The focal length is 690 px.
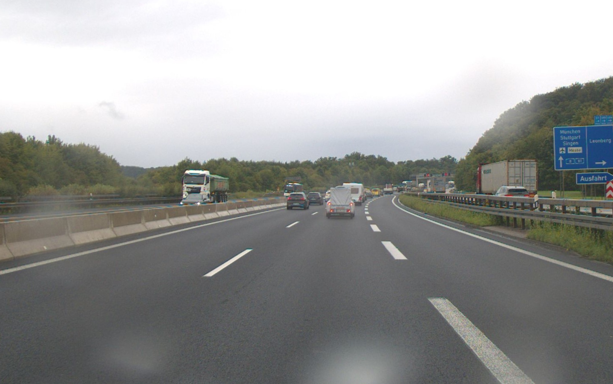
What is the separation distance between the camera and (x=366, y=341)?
23.3ft

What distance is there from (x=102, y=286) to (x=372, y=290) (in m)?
4.40

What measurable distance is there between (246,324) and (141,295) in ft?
9.48

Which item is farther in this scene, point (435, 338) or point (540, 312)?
point (540, 312)

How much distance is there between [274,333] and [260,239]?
1531cm

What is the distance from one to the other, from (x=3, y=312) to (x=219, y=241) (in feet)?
42.1

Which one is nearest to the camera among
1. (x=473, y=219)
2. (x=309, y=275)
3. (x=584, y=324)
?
(x=584, y=324)

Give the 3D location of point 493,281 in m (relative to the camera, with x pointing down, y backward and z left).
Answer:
(1.52, -12.08, -3.32)

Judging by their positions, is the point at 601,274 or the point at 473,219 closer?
the point at 601,274

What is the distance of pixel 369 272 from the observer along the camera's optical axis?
13403mm

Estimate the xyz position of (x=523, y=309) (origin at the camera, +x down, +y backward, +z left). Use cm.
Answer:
(151, -909, -292)

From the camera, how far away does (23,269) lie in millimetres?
14156

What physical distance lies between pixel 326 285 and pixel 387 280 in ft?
4.56

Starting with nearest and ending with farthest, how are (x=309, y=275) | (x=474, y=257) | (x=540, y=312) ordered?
(x=540, y=312)
(x=309, y=275)
(x=474, y=257)

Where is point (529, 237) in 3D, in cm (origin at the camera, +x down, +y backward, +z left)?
(149, -2319, -766)

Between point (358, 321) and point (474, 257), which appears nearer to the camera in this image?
point (358, 321)

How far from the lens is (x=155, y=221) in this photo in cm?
2764

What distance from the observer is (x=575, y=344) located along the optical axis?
6.96m

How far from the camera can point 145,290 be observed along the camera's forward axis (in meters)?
11.0

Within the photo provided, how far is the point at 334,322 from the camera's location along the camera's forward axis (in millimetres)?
8261

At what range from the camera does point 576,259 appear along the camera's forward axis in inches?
641

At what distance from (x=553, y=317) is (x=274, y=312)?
139 inches

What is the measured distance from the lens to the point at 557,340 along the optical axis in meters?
7.16
